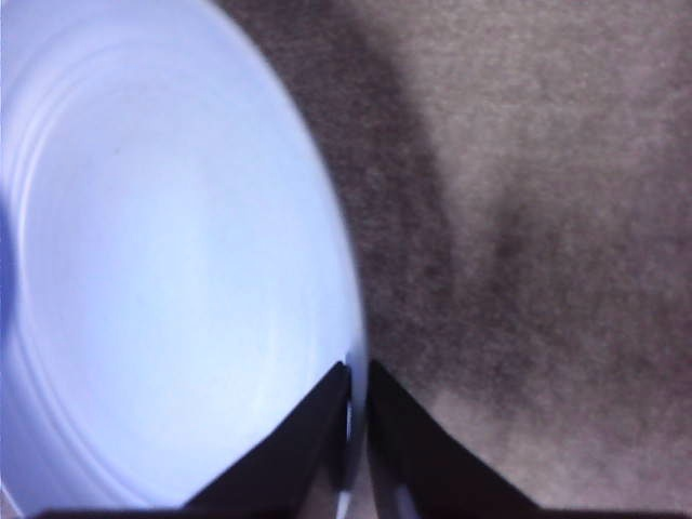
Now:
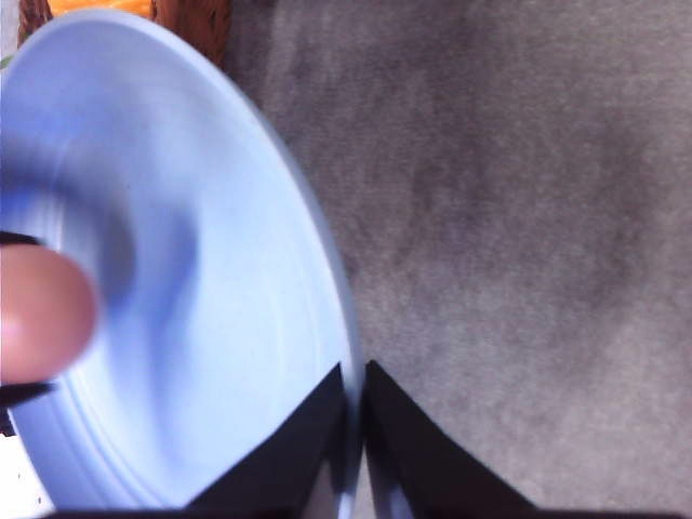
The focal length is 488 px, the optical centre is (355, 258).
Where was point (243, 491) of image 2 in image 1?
on the gripper
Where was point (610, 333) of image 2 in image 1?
hidden
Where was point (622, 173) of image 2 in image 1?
[528, 266]
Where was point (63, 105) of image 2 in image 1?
out of view
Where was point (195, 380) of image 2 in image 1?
out of view
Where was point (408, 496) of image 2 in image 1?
on the gripper
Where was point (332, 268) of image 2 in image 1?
moved
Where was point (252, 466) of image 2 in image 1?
on the gripper
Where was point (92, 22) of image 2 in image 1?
out of view
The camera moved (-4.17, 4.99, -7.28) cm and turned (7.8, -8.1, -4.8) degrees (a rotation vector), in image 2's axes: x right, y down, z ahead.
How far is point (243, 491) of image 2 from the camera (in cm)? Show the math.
Match in image 1: it moves with the camera, so can't triangulate
Depth by eye ≈ 6.9 cm
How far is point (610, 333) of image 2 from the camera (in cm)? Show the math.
Match in image 1: hidden, so can't triangulate
Depth by eye ≈ 17.4 cm
